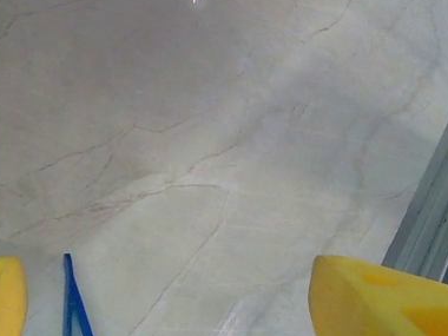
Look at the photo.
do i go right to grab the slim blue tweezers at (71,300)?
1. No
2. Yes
1. No
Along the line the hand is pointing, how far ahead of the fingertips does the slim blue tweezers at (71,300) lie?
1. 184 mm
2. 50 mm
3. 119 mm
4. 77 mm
4. 77 mm
